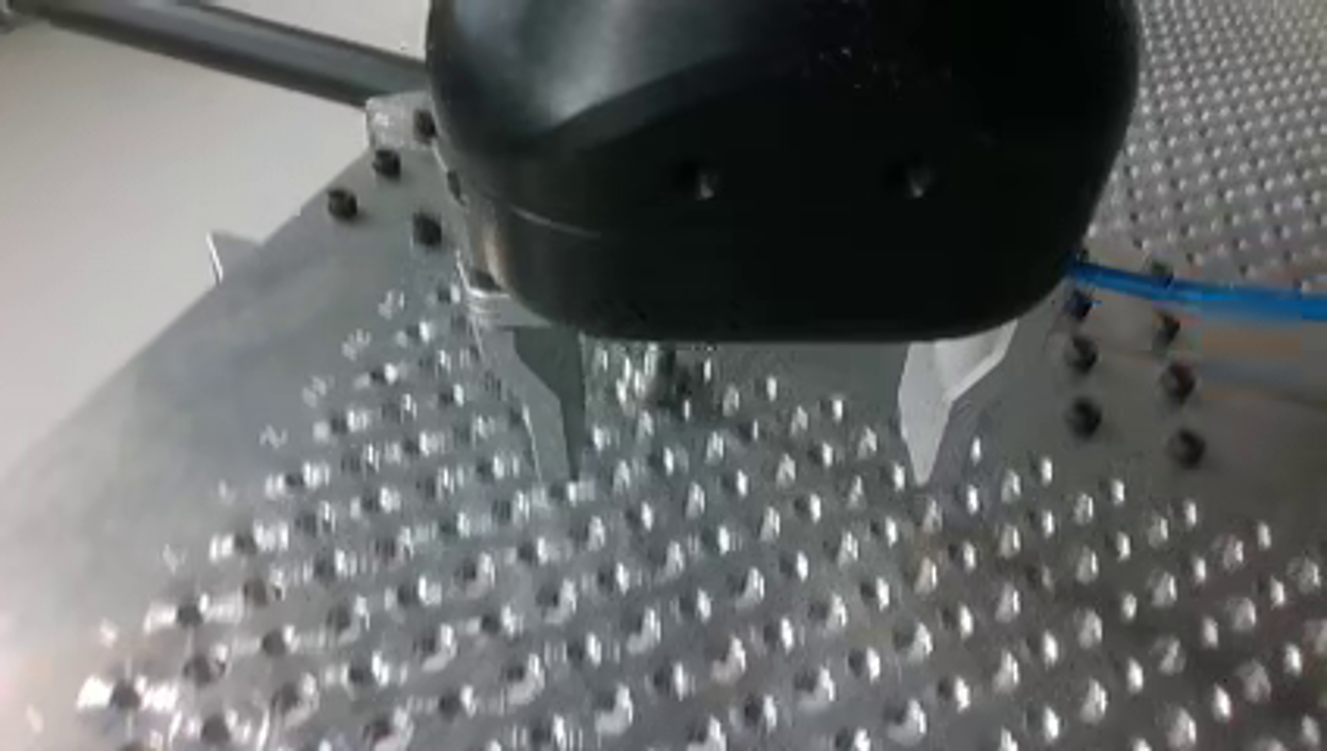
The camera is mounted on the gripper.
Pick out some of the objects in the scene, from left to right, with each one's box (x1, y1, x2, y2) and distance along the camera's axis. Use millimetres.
- black metal bar: [16, 0, 426, 106]; 450 mm
- black screw: [325, 188, 360, 222]; 310 mm
- black screw: [372, 147, 401, 178]; 331 mm
- black screw: [413, 213, 444, 247]; 306 mm
- black screw: [1064, 335, 1099, 376]; 302 mm
- black screw: [1064, 288, 1095, 322]; 326 mm
- black screw: [1067, 397, 1102, 438]; 280 mm
- black screw: [1155, 313, 1183, 347]; 322 mm
- black screw: [1161, 363, 1196, 404]; 299 mm
- black screw: [1167, 429, 1205, 469]; 278 mm

